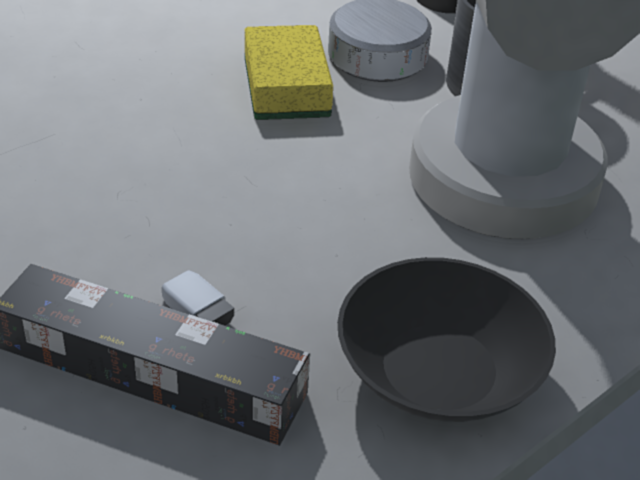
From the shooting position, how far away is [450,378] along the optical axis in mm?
625

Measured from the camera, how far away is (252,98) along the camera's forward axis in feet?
2.707

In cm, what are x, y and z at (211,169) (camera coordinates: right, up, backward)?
(-7.9, 5.1, -77.1)

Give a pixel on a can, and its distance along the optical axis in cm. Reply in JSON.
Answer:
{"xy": [379, 39], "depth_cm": 85.3}

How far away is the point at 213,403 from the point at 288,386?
0.146ft

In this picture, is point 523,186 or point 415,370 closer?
point 415,370

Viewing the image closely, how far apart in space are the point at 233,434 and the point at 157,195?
0.219 meters

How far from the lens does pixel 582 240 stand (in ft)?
2.402

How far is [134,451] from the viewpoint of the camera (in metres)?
0.579

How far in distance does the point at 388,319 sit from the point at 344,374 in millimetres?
47

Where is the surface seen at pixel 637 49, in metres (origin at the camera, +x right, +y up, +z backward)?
(0.279, 0.168, -0.931)

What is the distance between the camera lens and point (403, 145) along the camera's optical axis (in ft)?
2.643

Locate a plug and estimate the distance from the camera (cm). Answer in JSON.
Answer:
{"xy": [197, 298], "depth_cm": 65.1}

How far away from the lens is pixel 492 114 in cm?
70.1

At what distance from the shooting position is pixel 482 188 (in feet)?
2.341

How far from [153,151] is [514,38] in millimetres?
289

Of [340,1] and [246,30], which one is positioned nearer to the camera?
[246,30]

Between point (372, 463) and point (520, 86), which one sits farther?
point (520, 86)

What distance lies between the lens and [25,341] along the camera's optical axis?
2.017 ft
